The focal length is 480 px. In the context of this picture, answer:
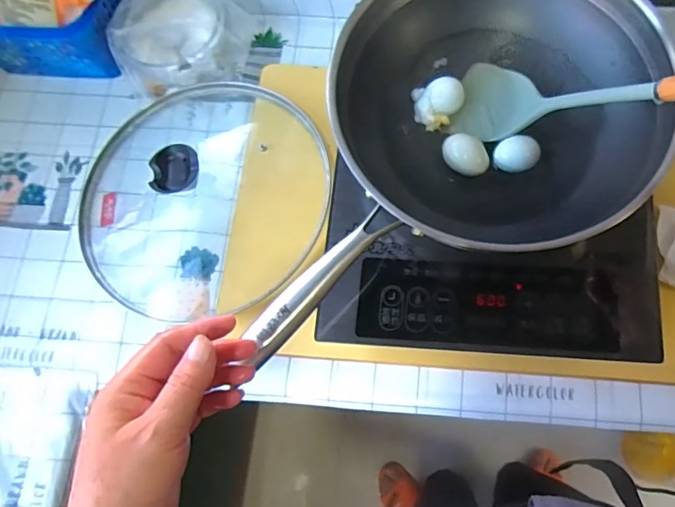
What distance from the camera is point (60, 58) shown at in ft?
2.356

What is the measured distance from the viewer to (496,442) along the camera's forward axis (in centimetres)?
117.7

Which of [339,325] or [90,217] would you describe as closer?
[339,325]

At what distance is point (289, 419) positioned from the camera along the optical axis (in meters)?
1.318

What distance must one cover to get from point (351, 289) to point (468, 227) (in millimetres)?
133

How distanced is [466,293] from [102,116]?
57.5 cm

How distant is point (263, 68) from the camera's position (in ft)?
2.350

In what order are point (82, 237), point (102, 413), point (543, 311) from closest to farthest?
point (102, 413) → point (543, 311) → point (82, 237)

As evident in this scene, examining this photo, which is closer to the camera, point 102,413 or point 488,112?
point 102,413

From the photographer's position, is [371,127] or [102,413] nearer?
[102,413]

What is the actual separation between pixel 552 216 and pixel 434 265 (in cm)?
13.1

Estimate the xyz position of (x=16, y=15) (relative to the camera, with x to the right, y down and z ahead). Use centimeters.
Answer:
(-37.1, -28.1, 67.5)

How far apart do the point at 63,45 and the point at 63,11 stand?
0.045 meters

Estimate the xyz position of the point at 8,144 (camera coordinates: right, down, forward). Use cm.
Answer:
(-43.7, -14.5, 76.3)

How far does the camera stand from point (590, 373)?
0.515 metres

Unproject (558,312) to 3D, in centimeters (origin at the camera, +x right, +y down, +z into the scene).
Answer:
(21.4, 5.7, 43.5)

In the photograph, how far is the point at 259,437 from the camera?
4.284 feet

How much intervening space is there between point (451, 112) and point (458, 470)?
1.012 meters

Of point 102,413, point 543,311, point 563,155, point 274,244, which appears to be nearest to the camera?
point 102,413

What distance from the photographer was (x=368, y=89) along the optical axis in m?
0.512

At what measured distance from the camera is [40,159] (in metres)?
0.748

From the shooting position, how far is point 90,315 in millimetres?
643

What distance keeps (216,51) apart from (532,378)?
22.62 inches
